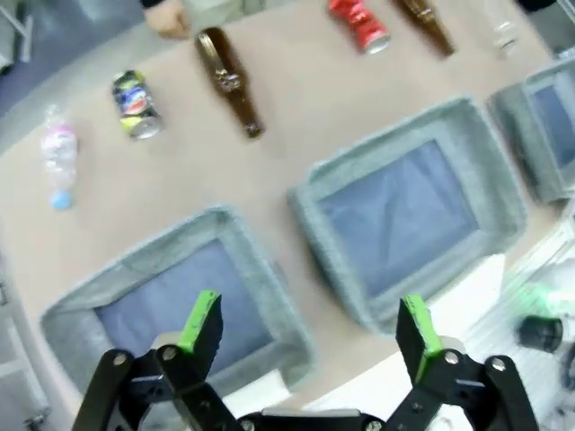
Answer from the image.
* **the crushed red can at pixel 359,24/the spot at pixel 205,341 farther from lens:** crushed red can at pixel 359,24
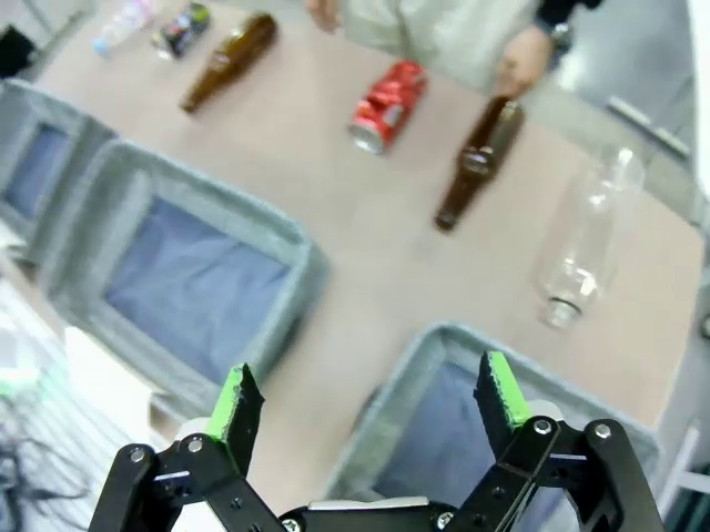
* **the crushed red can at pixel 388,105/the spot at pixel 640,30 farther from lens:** spot at pixel 640,30
